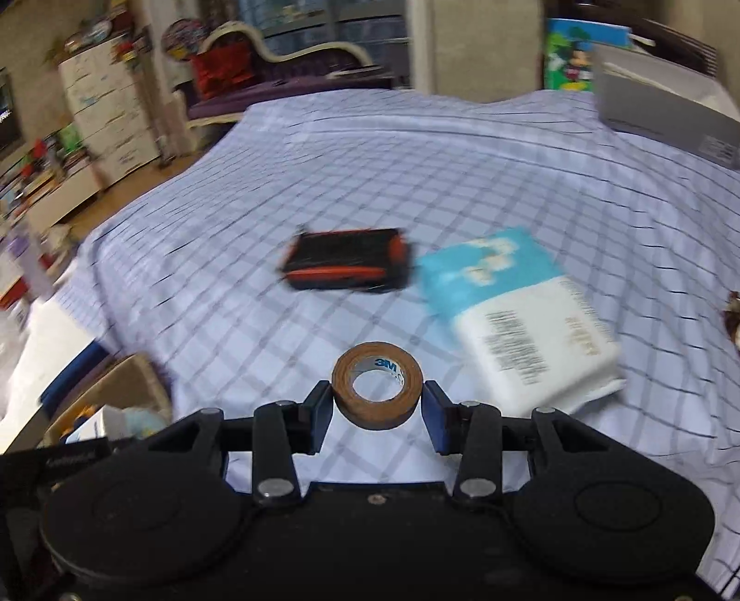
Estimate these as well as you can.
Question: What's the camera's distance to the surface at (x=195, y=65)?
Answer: The surface at (x=195, y=65) sits about 1.622 m away.

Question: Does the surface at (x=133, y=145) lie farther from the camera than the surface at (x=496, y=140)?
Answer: Yes

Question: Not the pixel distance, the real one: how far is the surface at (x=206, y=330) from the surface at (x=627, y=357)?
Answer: approx 0.396 m

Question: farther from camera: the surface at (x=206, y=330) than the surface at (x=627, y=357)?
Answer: Yes

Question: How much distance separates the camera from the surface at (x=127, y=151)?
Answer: Roughly 2.003 m from the viewpoint.

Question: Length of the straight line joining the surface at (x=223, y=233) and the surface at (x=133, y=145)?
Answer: Roughly 2.634 m.

